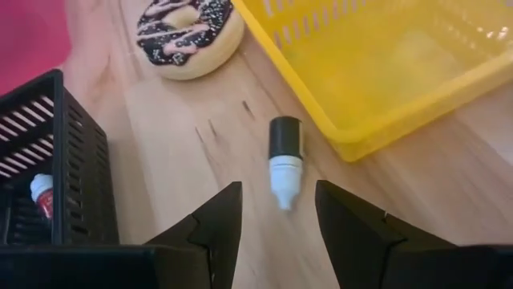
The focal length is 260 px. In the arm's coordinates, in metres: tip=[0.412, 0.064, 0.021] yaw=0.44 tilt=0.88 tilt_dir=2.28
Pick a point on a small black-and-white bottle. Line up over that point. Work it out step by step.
Small black-and-white bottle: pixel (284, 156)
Going straight down, the gripper lands at: (296, 210)
Gap right in the picture ≈ 0.000 m
Gap up in the picture ≈ 0.023 m
Picture right, in the arm's axes = (cos(yaw), sin(yaw)) = (cos(0.44), sin(0.44)) = (0.905, 0.426)
Picture up, in the arm's axes = (-sin(yaw), cos(yaw)) = (-0.426, 0.905)
Move = gap right · picture right + gap up · picture up = 0.000 · (0.905, 0.426) + 0.023 · (-0.426, 0.905) = (-0.010, 0.021) m
Goal = tip + move = (0.412, 0.064) + (-0.010, 0.021) = (0.402, 0.085) m
Distance to move = √((-0.010)² + 0.021²) = 0.023 m
Lined up already (within 0.02 m)? 0.023 ≥ 0.02, so no
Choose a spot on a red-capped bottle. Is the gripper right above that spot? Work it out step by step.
Red-capped bottle: pixel (40, 193)
Going straight down, the gripper lands at: (296, 210)
Gap right in the picture ≈ -0.155 m
Gap up in the picture ≈ 0.016 m
Picture right, in the arm's axes = (cos(yaw), sin(yaw)) = (cos(0.44), sin(0.44)) = (0.905, 0.426)
Picture up, in the arm's axes = (-sin(yaw), cos(yaw)) = (-0.426, 0.905)
Move = gap right · picture right + gap up · picture up = -0.155 · (0.905, 0.426) + 0.016 · (-0.426, 0.905) = (-0.147, -0.052) m
Goal = tip + move = (0.412, 0.064) + (-0.147, -0.052) = (0.265, 0.012) m
Distance to move = √((-0.147)² + (-0.052)²) = 0.156 m
Lined up (within 0.02 m)? 0.156 ≥ 0.02, so no
